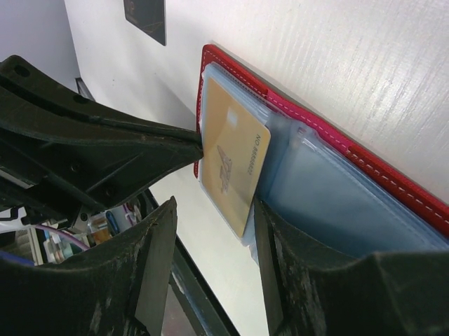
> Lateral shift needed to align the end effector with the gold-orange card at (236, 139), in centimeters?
right: 1.1 centimeters
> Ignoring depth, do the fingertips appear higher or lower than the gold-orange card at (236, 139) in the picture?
lower
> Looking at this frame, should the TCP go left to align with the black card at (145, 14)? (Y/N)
Y
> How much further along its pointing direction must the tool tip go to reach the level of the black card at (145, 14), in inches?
5.9 inches
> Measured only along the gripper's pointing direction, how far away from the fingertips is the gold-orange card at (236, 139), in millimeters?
22 millimeters
